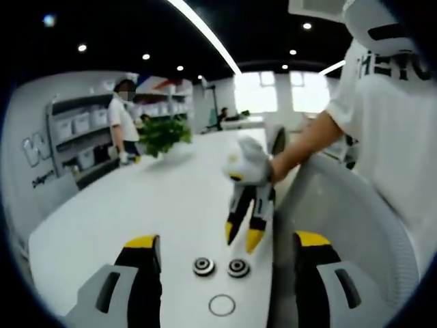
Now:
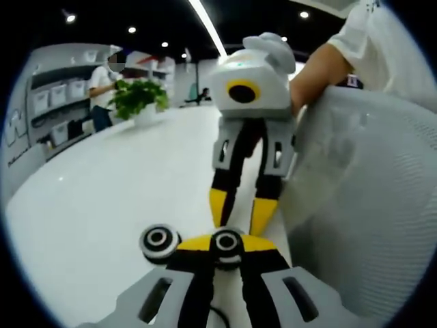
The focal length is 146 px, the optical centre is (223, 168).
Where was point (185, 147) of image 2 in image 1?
[212, 192]
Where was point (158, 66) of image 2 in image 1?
[176, 90]
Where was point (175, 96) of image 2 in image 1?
[195, 118]
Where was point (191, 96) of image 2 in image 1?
[211, 121]
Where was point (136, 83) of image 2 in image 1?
[162, 125]
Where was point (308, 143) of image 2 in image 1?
[298, 200]
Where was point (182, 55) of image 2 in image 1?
[198, 77]
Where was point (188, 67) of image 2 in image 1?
[206, 93]
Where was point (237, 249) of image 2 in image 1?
[242, 269]
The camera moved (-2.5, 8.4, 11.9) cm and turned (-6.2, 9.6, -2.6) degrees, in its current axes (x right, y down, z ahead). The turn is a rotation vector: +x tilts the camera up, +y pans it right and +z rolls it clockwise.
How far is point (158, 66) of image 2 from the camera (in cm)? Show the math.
Same point in image 1: (176, 90)
Lens distortion: too large to triangulate
Estimated depth ≈ 296.9 cm
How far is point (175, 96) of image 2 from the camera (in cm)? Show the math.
Same point in image 1: (195, 118)
Lens distortion: too large to triangulate
Estimated depth ≈ 444.8 cm
